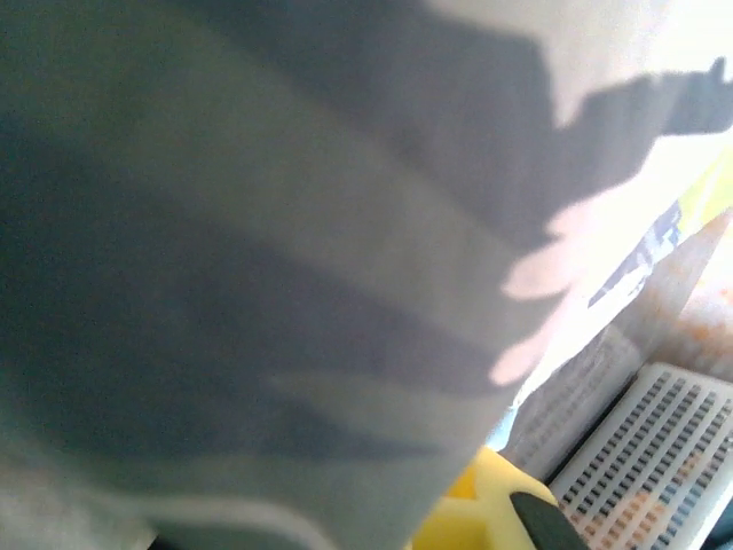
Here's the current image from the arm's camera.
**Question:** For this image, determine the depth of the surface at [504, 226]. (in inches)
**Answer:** About 3.3 inches from the camera.

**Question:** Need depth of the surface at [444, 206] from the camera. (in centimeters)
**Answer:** 7.7 centimeters, roughly.

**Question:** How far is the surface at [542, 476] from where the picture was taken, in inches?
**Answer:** Roughly 15.1 inches.

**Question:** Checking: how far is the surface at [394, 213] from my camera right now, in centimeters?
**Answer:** Somewhere near 7.2 centimeters.

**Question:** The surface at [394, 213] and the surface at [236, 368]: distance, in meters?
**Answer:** Close to 0.034 meters.

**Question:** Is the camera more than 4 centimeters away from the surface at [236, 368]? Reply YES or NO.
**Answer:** YES

